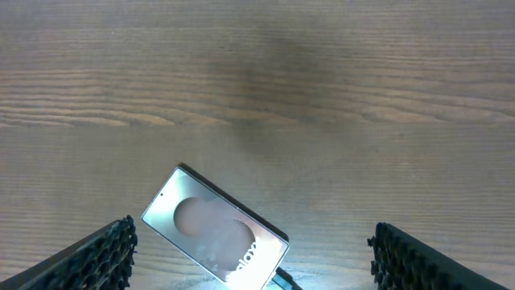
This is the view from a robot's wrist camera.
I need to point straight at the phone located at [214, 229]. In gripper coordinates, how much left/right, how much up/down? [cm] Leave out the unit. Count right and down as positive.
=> (-5.2, 14.8)
